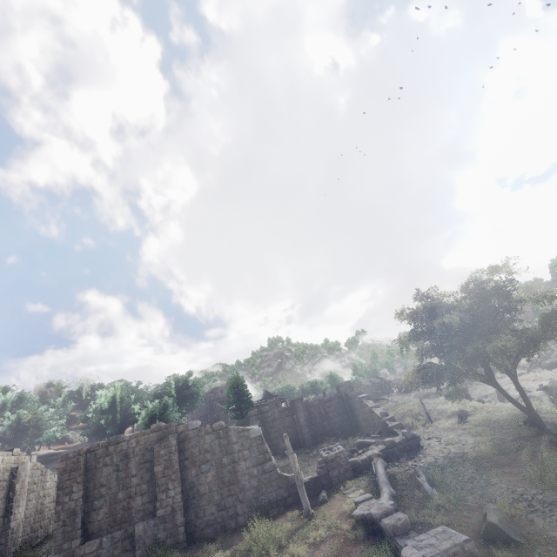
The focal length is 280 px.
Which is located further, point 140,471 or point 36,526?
point 36,526

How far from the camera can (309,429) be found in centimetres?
2517

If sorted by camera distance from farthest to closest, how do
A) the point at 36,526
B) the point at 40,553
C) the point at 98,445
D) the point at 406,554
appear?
the point at 36,526 → the point at 40,553 → the point at 98,445 → the point at 406,554

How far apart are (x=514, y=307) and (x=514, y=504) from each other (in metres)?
10.1

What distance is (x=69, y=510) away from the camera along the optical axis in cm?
1447

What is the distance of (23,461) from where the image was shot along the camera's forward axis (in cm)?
1978

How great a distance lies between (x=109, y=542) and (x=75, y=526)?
76.7 inches

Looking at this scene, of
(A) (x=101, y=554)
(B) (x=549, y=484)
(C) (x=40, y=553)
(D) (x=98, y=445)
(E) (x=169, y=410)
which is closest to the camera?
(B) (x=549, y=484)

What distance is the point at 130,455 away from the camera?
52.5 feet

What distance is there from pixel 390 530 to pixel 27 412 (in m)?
77.3

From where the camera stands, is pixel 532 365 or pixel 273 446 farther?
pixel 532 365

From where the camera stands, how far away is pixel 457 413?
23.1 m

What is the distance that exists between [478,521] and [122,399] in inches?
2251

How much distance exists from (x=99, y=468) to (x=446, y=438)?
20951 millimetres

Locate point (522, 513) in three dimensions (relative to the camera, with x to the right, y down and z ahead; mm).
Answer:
(8279, 7984, 9445)

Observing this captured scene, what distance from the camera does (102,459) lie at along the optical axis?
15.9 metres

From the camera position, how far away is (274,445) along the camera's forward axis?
24.7 metres

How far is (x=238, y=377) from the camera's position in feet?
143

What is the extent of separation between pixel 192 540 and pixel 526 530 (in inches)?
572

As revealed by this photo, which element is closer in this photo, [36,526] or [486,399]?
[36,526]

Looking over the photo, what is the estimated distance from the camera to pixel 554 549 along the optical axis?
775 centimetres

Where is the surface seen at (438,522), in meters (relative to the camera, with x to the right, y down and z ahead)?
(5.78, 8.84, 10.09)

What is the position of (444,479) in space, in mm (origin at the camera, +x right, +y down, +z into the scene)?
(7725, 9388, 12977)
